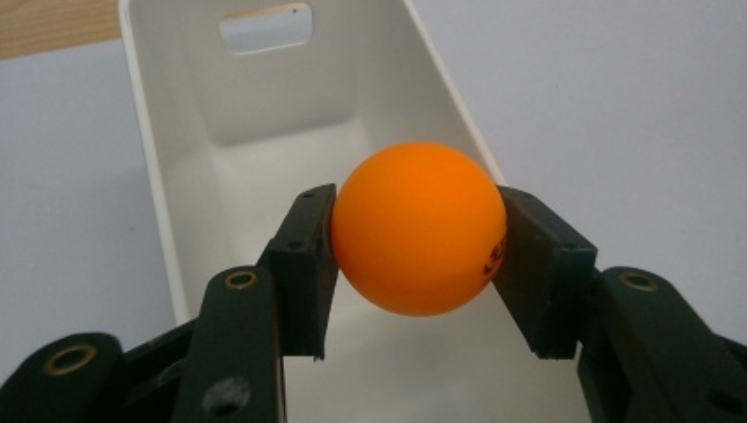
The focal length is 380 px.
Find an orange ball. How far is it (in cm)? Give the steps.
Position in the image: (418, 214)
Edge pixels: (332, 228), (504, 228)
Size in pixels = 504 − 332 = 172 px
Physical size ≈ 4.1 cm
Distance from the camera = focal length × physical size / size in pixels = 380 × 4.1 / 172 = 9.1 cm
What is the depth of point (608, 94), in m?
0.269
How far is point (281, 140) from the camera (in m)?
0.226
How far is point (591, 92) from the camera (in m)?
0.269
